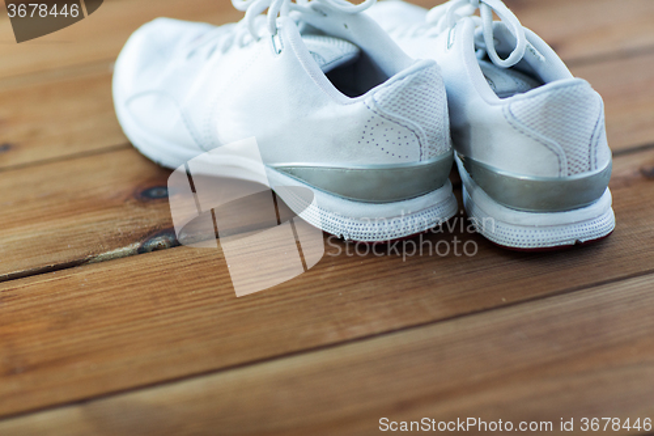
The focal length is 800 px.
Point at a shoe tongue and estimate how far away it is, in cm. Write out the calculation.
Location: (331, 51)
Endpoints: (302, 39), (357, 58)
Apparent size = sqrt((357 - 302)**2 + (58 - 39)**2) = 58 px
True size ~ 3.9 cm
Distance = focal length * true size / apparent size = 800 * 3.9 / 58 = 53.8 cm
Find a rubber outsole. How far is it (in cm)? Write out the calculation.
Location: (321, 200)
Endpoints: (127, 135), (438, 224)
Apparent size = sqrt((438 - 127)**2 + (224 - 135)**2) = 323 px
True size ~ 20.7 cm
Distance = focal length * true size / apparent size = 800 * 20.7 / 323 = 51.3 cm
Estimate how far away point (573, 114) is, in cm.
46.0
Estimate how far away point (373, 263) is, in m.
0.504
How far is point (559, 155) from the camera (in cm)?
46.7
